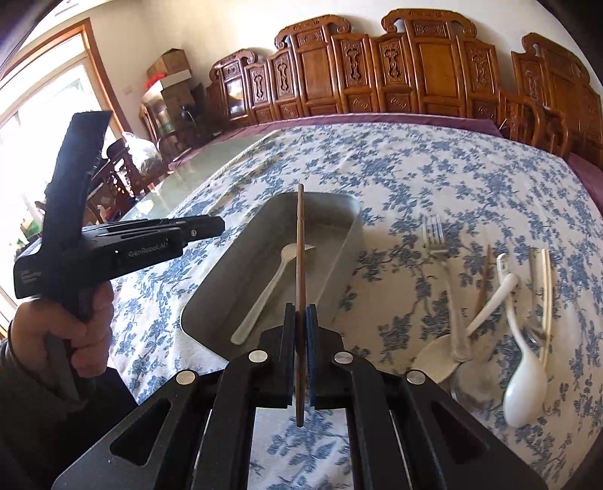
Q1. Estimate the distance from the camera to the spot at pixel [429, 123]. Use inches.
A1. 31.4

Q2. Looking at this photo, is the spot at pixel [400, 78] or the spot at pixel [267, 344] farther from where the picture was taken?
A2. spot at pixel [400, 78]

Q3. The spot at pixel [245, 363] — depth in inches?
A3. 3.0

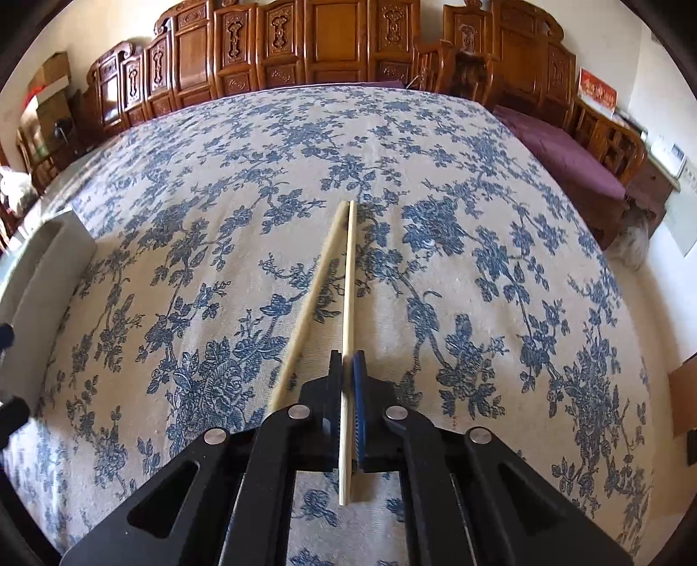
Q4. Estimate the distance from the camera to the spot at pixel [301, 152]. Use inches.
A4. 10.0

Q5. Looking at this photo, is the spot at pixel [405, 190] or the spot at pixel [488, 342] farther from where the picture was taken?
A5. spot at pixel [405, 190]

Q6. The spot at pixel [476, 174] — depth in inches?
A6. 9.3

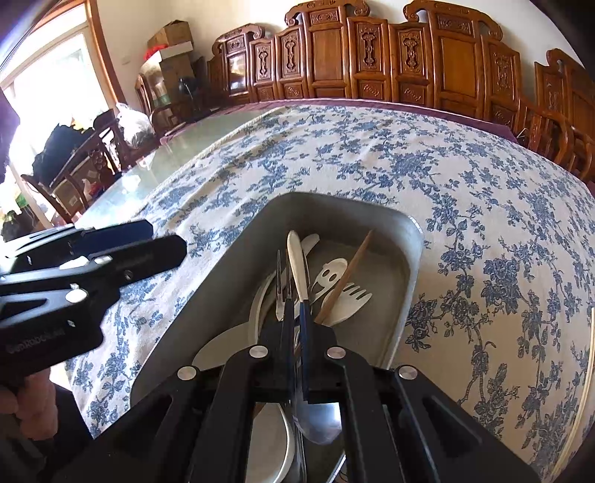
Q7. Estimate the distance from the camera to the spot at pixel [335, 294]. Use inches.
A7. 6.0

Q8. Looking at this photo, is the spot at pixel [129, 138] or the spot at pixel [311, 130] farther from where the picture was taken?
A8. spot at pixel [129, 138]

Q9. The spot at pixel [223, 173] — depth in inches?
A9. 13.9

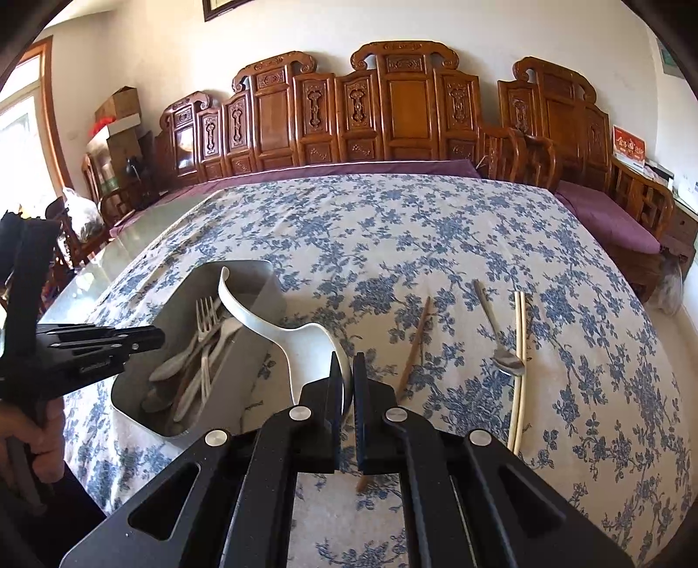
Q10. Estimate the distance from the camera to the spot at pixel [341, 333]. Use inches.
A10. 10.6

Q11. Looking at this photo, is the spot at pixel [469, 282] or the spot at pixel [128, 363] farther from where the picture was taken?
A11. spot at pixel [469, 282]

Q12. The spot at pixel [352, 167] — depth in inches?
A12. 43.8

